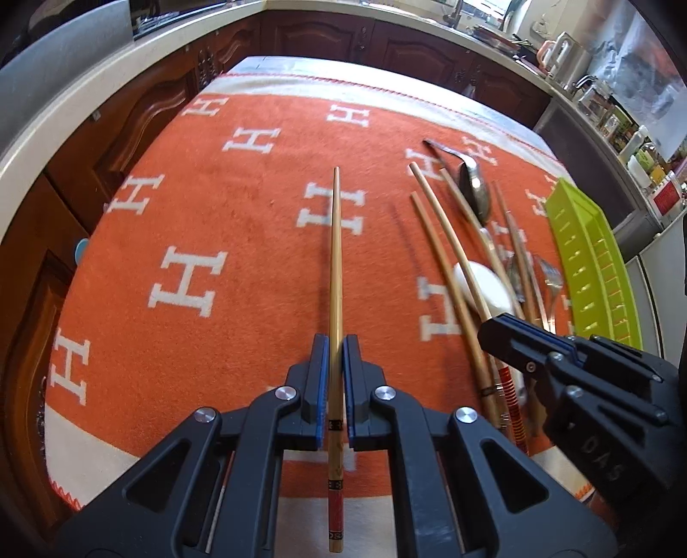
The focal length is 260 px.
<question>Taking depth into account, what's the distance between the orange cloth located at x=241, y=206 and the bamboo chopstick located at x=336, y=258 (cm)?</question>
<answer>Estimated: 8.6cm.</answer>
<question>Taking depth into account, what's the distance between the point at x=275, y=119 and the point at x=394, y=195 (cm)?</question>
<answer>Estimated: 15.1cm.</answer>
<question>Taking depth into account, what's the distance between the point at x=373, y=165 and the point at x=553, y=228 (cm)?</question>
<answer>Estimated: 23.7cm.</answer>
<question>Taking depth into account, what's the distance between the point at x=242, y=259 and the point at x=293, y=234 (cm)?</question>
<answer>Estimated: 3.9cm.</answer>
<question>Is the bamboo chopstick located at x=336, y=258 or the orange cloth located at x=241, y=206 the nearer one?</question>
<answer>The closer one is the bamboo chopstick.</answer>
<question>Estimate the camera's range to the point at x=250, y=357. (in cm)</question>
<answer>13.5cm or so.</answer>
